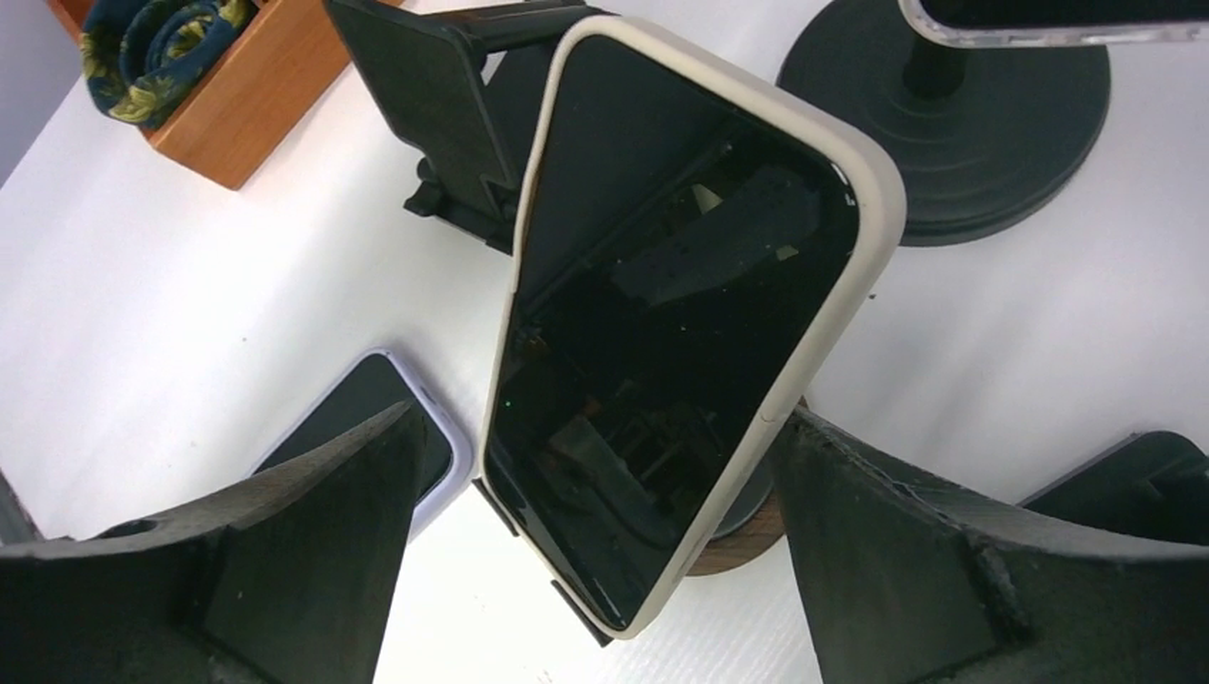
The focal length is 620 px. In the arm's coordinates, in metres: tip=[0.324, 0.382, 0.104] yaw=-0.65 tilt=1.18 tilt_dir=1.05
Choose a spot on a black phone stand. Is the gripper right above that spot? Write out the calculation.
Black phone stand: pixel (984, 117)
Spot straight below the gripper: (594, 413)
Gap right in the picture: about 0.117 m
Gap up in the picture: about 0.108 m
Picture right, in the arm's axes = (cos(yaw), sin(yaw)) = (cos(-0.65), sin(-0.65)) = (0.796, -0.605)
Picture up, in the arm's axes = (-sin(yaw), cos(yaw)) = (0.605, 0.796)
Move = gap right * picture right + gap up * picture up = 0.117 * (0.796, -0.605) + 0.108 * (0.605, 0.796) = (0.158, 0.015) m
Target = tip + move = (0.324, 0.382) + (0.158, 0.015) = (0.482, 0.397) m
Distance to move = sqrt(0.158^2 + 0.015^2) = 0.159 m
Lined up (within 0.02 m)? 0.159 >= 0.02, so no
